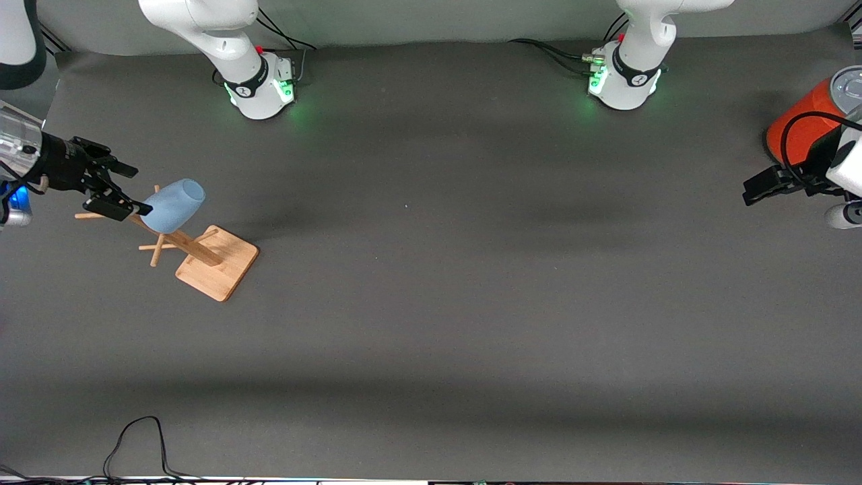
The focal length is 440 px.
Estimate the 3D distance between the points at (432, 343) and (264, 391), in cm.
39.7
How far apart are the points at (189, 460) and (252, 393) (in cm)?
18.6
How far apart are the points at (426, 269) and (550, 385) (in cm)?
39.2
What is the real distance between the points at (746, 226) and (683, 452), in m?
0.567
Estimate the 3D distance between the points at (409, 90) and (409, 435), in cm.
91.2
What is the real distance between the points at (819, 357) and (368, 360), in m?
1.004
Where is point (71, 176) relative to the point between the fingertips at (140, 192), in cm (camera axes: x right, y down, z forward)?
-1.2, -0.7, -13.3
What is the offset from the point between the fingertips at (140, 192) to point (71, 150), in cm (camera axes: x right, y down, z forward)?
-1.2, -4.5, -13.1
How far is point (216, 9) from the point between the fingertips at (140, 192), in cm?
44.0
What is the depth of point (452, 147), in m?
1.199
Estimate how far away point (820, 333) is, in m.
0.990
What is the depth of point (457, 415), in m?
0.969
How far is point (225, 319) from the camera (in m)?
1.062
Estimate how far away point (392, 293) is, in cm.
107.2
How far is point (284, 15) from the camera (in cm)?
126.6
